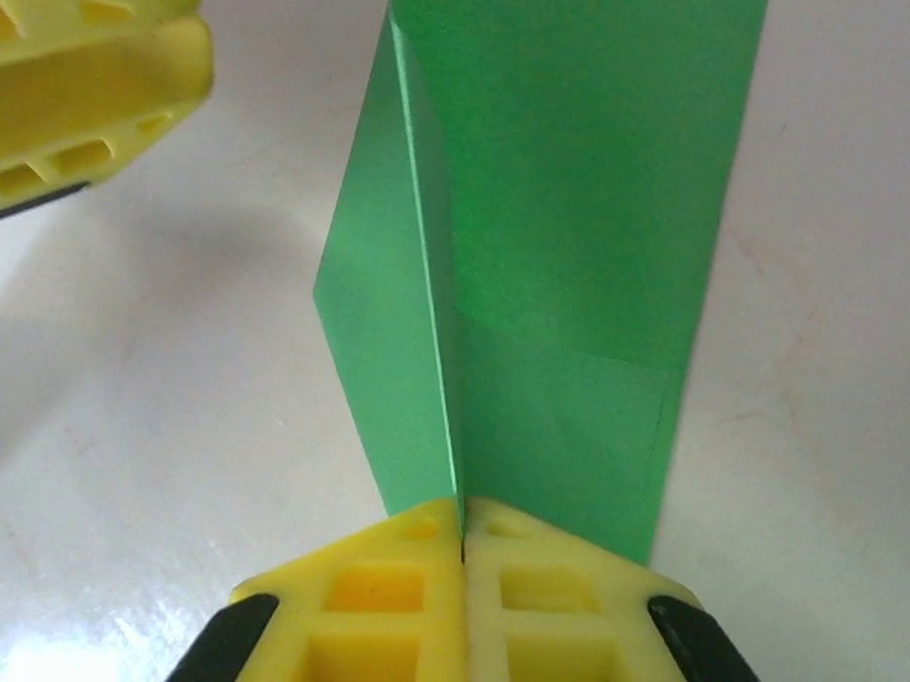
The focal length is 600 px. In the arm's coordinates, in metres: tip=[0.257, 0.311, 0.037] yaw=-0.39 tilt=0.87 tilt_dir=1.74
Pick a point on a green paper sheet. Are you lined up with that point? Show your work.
Green paper sheet: at (574, 83)
Where the gripper would land if lowered straight down: (533, 518)
Gap right in the image ≈ 0.014 m
Gap up in the image ≈ 0.088 m
Image right, in the arm's axes = (cos(yaw), sin(yaw)) = (cos(-0.39), sin(-0.39)) = (0.925, -0.380)
Image up, in the arm's axes = (-sin(yaw), cos(yaw)) = (0.380, 0.925)
Move = gap right · image right + gap up · image up = 0.014 · (0.925, -0.380) + 0.088 · (0.380, 0.925) = (0.046, 0.076) m
Goal = tip + move = (0.257, 0.311) + (0.046, 0.076) = (0.303, 0.387) m
Length of the move = √(0.046² + 0.076²) = 0.089 m
Lined up (within 0.02 m)? 0.089 ≥ 0.02, so no
